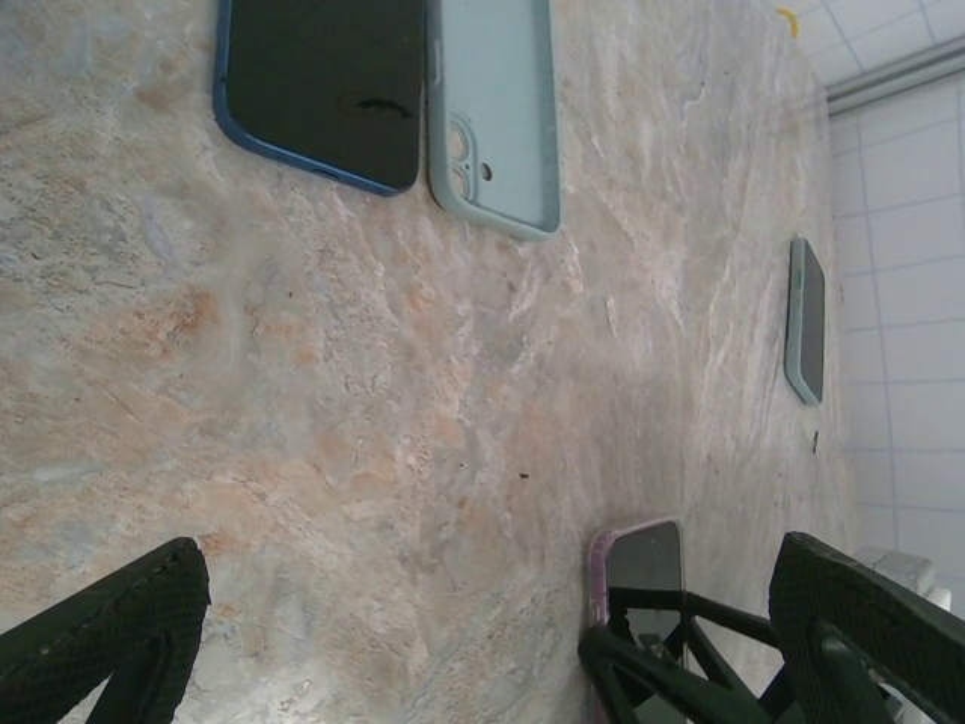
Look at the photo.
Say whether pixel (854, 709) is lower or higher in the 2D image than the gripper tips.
lower
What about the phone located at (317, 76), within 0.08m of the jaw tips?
no
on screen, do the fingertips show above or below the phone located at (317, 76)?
below
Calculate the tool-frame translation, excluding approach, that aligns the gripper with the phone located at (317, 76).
0.054m to the left, then 0.069m up
